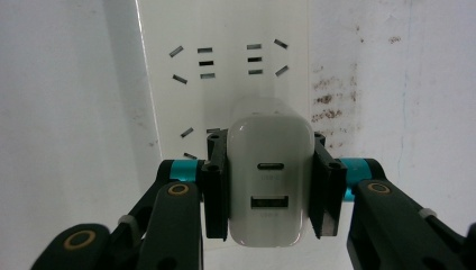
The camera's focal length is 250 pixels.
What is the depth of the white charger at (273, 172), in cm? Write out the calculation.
True size ≈ 2.9 cm
Edge pixels: (229, 172), (311, 172)
Size in the image = 311 - 229 = 82 px
Distance from the camera = focal length × true size / size in the image = 250 × 2.9 / 82 = 8.8 cm
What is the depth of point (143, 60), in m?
0.147
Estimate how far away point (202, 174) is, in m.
0.076
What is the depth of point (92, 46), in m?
0.142
